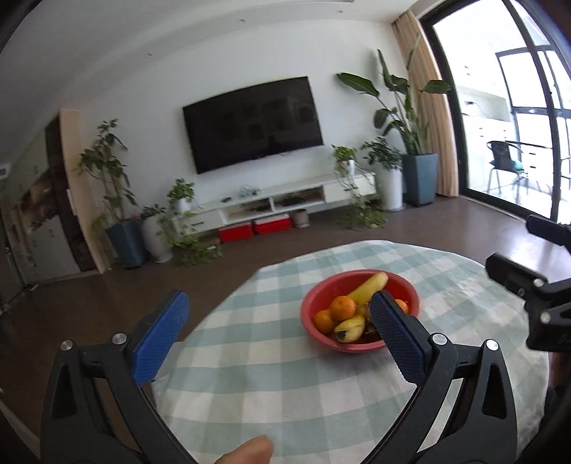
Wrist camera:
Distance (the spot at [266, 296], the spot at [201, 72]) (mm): 2437
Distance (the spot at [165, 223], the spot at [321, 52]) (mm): 2492
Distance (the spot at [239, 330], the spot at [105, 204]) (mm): 2726
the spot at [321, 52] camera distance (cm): 181.0
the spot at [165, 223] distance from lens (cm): 204.2
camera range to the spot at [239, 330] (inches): 15.1
